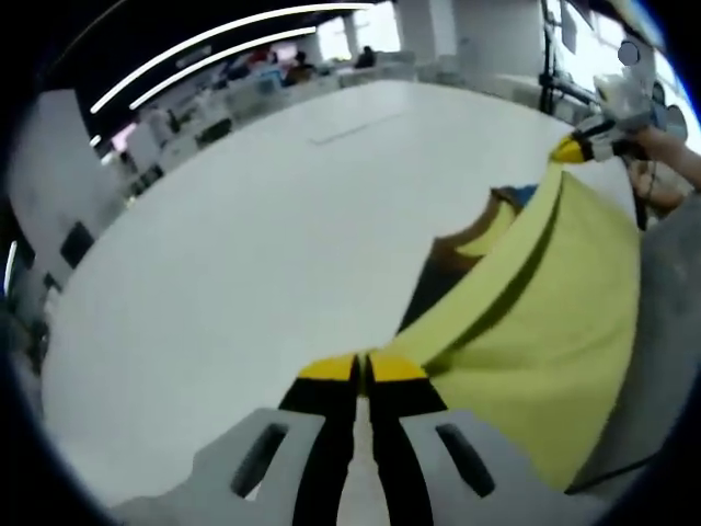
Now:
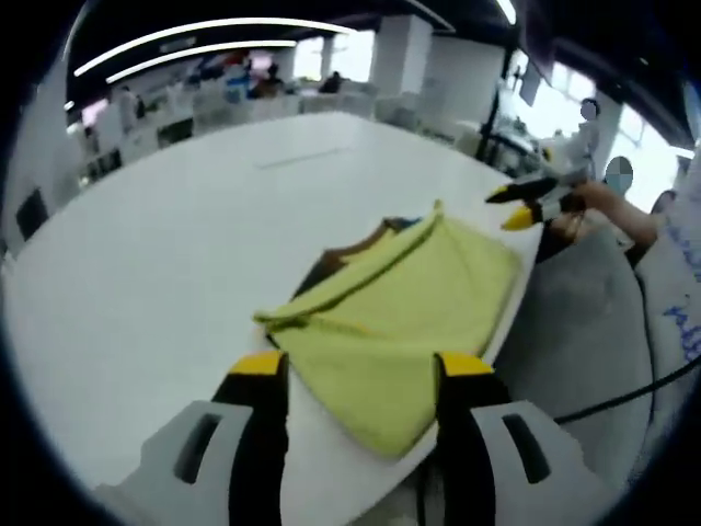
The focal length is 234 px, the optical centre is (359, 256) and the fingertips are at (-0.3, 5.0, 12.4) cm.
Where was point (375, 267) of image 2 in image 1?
[520, 260]
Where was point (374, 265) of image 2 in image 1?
[518, 256]
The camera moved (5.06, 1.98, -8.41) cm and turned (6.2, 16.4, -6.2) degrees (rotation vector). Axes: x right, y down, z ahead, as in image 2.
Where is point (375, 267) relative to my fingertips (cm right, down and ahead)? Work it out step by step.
Same point in image 1: (520, 260)
Lens distortion: too large to triangulate
Depth by eye ≈ 28.4 cm
Right of the camera = (x − centre x) × depth / focal length = (375 − 359) × 28.4 / 234 = 1.9 cm
Down from the camera = (y − centre y) × depth / focal length = (267 − 256) × 28.4 / 234 = 1.3 cm
From the fingertips = (right, down, depth) − fingertips = (1.9, 1.3, 28.4) − (-0.3, 5.0, 12.4) = (2.2, -3.7, 16.0) cm
Would the fingertips close on that exact spot? no
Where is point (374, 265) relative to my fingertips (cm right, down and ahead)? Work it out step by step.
Same point in image 1: (518, 256)
Lens distortion: too large to triangulate
Depth by eye ≈ 28.8 cm
Right of the camera = (x − centre x) × depth / focal length = (374 − 359) × 28.8 / 234 = 1.8 cm
Down from the camera = (y − centre y) × depth / focal length = (265 − 256) × 28.8 / 234 = 1.1 cm
From the fingertips = (right, down, depth) − fingertips = (1.8, 1.1, 28.8) − (-0.3, 5.0, 12.4) = (2.1, -3.9, 16.4) cm
Would the fingertips close on that exact spot? no
